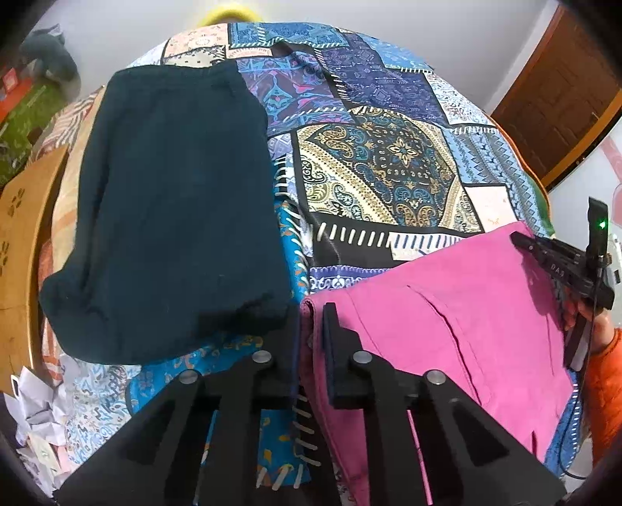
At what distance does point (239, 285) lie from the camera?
0.137m

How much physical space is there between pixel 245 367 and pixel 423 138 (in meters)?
0.316

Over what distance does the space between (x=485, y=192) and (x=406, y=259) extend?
206 millimetres

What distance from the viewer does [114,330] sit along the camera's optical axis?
133mm

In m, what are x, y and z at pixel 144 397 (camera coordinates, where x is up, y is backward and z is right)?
(-0.131, -0.143, -0.150)

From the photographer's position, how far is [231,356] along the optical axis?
0.458 feet

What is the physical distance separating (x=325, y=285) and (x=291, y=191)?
76mm

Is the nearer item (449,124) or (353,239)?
(353,239)

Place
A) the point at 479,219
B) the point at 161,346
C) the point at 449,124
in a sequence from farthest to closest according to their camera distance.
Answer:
the point at 449,124 → the point at 479,219 → the point at 161,346

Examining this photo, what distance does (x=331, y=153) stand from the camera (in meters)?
0.206

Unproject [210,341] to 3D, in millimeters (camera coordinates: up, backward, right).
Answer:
(-63, -146, -70)

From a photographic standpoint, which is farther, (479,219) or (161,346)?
(479,219)

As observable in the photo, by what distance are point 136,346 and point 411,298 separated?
0.665 ft

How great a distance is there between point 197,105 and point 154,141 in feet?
0.194

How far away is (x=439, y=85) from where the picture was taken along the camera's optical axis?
1.125ft

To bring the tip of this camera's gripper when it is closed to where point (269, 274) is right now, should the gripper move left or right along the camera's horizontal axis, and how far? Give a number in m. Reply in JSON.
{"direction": "left", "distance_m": 0.025}

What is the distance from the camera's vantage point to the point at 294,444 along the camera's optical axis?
0.090 m

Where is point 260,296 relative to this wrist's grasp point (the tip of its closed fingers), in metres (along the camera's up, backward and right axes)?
(0.008, -0.005, -0.030)

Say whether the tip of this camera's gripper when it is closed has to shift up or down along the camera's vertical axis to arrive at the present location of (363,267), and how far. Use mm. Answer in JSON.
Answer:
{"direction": "up", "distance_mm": 21}

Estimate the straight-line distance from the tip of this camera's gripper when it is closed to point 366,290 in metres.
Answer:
0.038

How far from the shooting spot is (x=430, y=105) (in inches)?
13.53

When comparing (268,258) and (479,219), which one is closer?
(268,258)

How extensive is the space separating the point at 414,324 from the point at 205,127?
0.770 feet

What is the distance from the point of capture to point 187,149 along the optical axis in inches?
6.98

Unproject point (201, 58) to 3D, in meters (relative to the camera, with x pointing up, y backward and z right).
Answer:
(0.347, -0.293, -0.200)

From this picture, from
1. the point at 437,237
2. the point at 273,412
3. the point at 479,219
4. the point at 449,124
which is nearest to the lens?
the point at 273,412

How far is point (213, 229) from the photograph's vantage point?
15.3 centimetres
